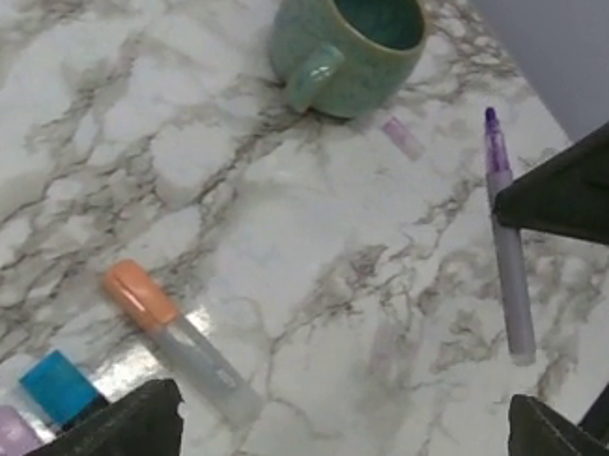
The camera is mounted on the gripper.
Tell me the width of the marker @ (x=189, y=354) in the real world. [millimetres] Answer in JSON.
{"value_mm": 25}

hey which is further back, the orange cap @ (x=127, y=283) or the light purple cap @ (x=2, y=438)
Answer in JSON.
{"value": "orange cap"}

real length of the marker @ (x=189, y=354), in millimetres? Answer in JSON.
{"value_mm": 119}

